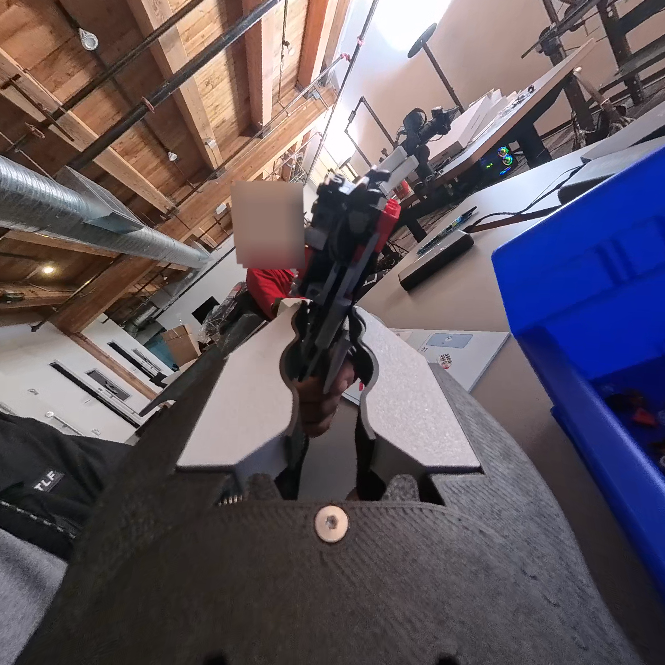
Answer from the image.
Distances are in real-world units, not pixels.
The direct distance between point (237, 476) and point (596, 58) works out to 4.3m.
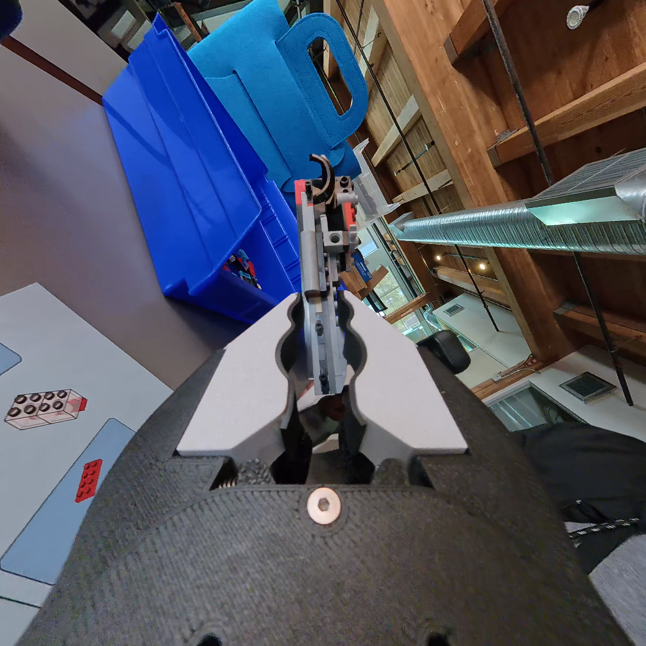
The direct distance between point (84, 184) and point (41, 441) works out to 0.2m.
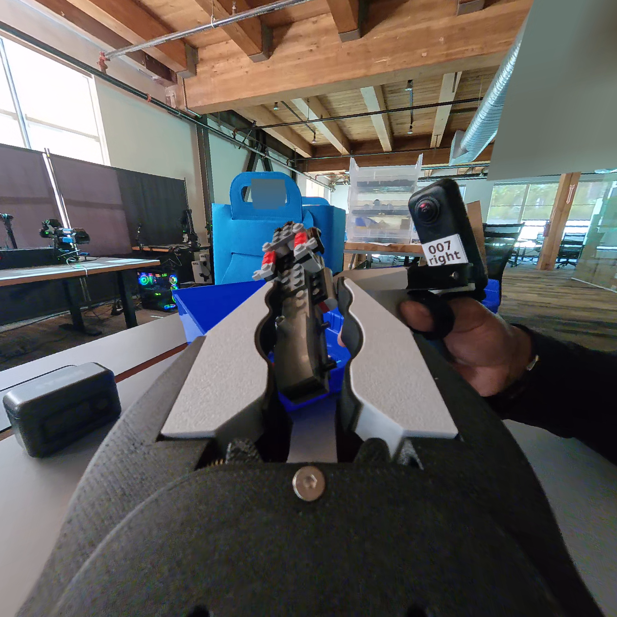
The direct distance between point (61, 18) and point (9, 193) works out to 2.0m.
